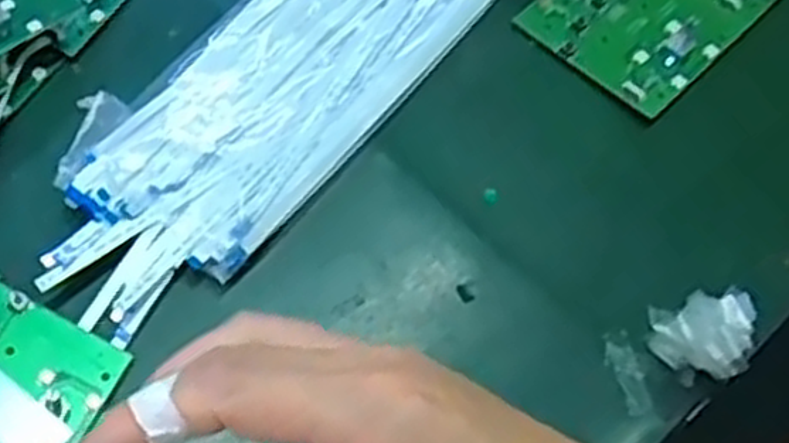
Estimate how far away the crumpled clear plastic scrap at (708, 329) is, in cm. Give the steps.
Edges: (646, 340), (755, 340)
Physical span ≈ 4.2 cm
Span in the image = 755 - 646 = 109 px
Focal length ≈ 1050 px
Distance from the camera = focal length · physical span / span in the image = 1050 · 4.2 / 109 = 40.5 cm
